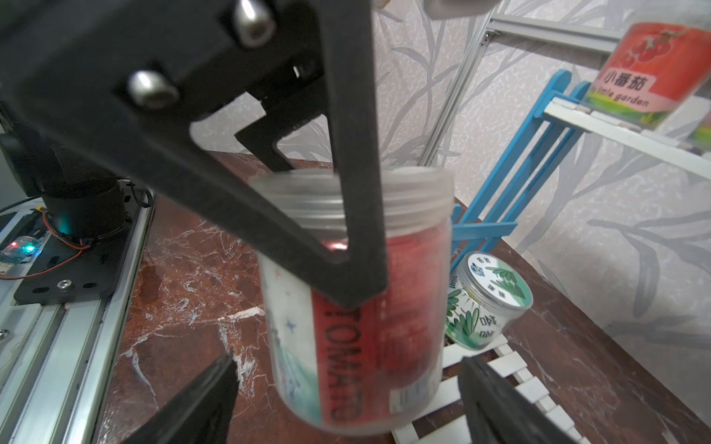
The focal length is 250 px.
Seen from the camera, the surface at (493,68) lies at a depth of 65.5 centimetres.
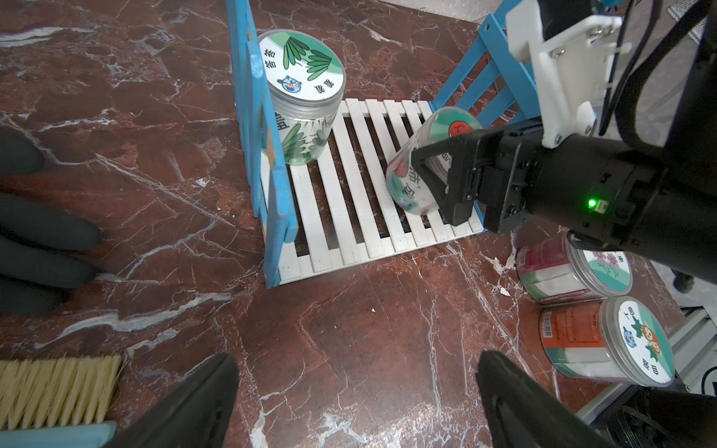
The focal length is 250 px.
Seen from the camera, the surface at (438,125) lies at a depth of 24.2 centimetres.
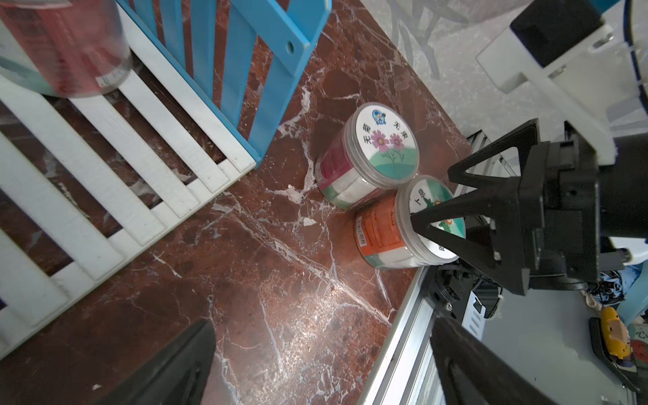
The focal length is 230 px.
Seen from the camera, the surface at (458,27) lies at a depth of 44.2 centimetres.
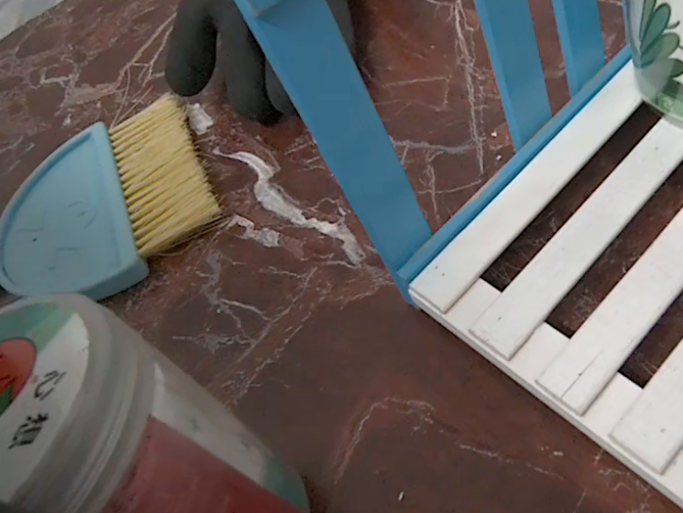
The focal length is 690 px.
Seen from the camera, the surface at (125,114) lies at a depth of 45.2 centimetres.
